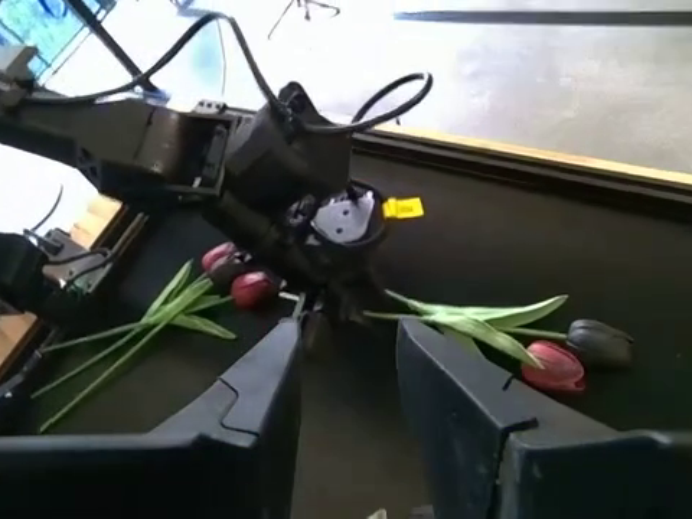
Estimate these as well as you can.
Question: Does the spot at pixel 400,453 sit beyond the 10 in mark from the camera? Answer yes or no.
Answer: yes

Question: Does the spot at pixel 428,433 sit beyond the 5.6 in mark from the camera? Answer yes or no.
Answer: no

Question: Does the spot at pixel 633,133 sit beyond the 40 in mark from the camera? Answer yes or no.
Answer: yes

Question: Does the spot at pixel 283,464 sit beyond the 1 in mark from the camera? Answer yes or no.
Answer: yes

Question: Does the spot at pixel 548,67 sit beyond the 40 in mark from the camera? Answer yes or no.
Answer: yes

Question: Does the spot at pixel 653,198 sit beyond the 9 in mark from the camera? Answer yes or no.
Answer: yes

